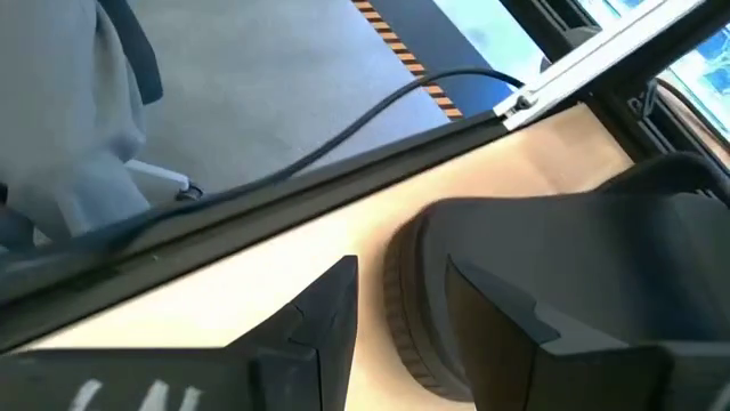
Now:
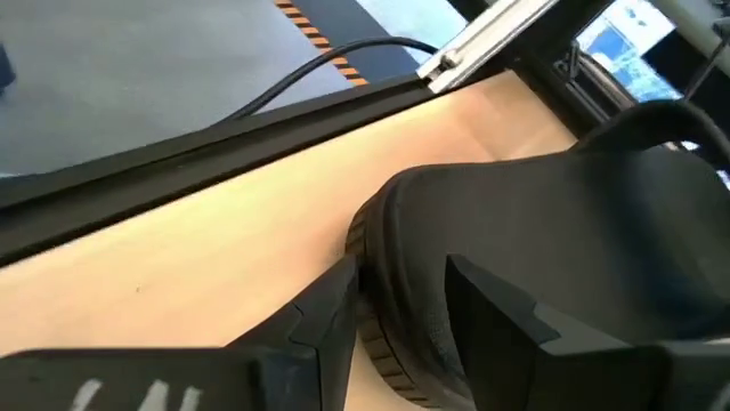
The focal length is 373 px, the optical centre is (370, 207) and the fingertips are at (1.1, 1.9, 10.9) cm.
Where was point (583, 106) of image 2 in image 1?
[652, 143]
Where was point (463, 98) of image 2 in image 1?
[535, 134]
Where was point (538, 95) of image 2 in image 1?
[609, 130]
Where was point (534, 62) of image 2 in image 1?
[608, 99]
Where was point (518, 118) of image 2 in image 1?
[586, 153]
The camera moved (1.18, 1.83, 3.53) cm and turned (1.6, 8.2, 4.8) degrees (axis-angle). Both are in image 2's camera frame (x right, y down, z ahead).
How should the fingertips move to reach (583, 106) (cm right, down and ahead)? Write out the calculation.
Same point in image 1: (652, 143)
Lens distortion: small
Without the rotation = (652, 143) rotated by (-1.6, -8.2, -4.8) degrees = (570, 140)
Parallax in y = 140 − 106 = 34 px
Pixels from centre = 140 − 207 = -67 px
Depth = (focal length × move down − pixels from centre × move ahead) ÷ parallax = (373 × 1.83 − (-67) × 3.53) ÷ 34 = (682.59 − (-236.51)) ÷ 34 = 919.1 ÷ 34 = 27.0 cm
Right of the camera = (x − centre x) × depth ÷ focal length = (583 − 370) × 27.0 ÷ 373 = 15.4 cm
Down from the camera = (y − centre y) × depth ÷ focal length = (106 − 207) × 27.0 ÷ 373 = -7.3 cm
From the fingertips = (right, down, depth) − fingertips = (15.4, -7.3, 27.0) − (1.1, 1.9, 10.9) = (14.3, -9.2, 16.1) cm
Between the fingers? no
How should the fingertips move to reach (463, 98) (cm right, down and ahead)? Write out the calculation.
Same point in image 1: (535, 134)
Lens distortion: small
Without the rotation = (535, 134) rotated by (-1.6, -8.2, -4.8) degrees = (468, 137)
Parallax in y = 137 − 98 = 39 px
Pixels from centre = 137 − 207 = -70 px
Depth = (focal length × move down − pixels from centre × move ahead) ÷ parallax = (373 × 1.83 − (-70) × 3.53) ÷ 39 = (682.59 − (-247.1)) ÷ 39 = 929.69 ÷ 39 = 23.8 cm
Right of the camera = (x − centre x) × depth ÷ focal length = (463 − 370) × 23.8 ÷ 373 = 5.9 cm
Down from the camera = (y − centre y) × depth ÷ focal length = (98 − 207) × 23.8 ÷ 373 = -7.0 cm
From the fingertips = (right, down, depth) − fingertips = (5.9, -7.0, 23.8) − (1.1, 1.9, 10.9) = (4.8, -8.9, 12.9) cm
Between the fingers? no
